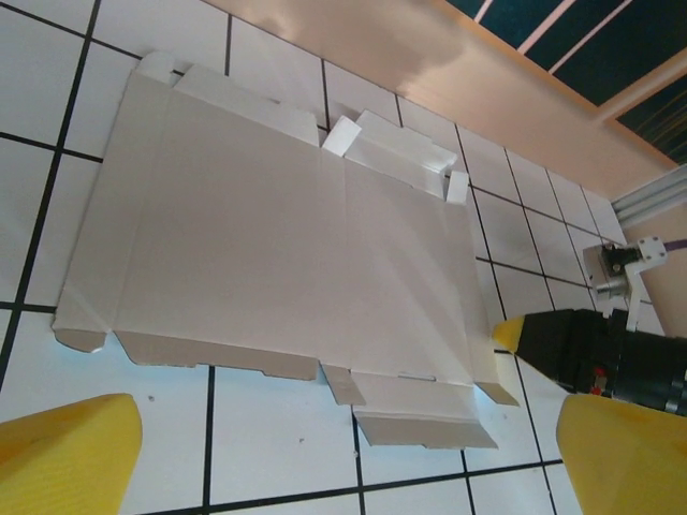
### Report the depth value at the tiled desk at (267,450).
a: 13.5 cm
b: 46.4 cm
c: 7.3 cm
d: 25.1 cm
d: 25.1 cm

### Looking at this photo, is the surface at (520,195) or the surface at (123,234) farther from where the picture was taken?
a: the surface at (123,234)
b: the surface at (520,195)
b: the surface at (520,195)

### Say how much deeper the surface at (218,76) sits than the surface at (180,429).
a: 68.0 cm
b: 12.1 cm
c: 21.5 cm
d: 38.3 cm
b: 12.1 cm

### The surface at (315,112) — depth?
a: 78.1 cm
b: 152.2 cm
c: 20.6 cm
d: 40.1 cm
d: 40.1 cm

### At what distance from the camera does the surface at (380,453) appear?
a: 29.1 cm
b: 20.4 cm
a: 29.1 cm

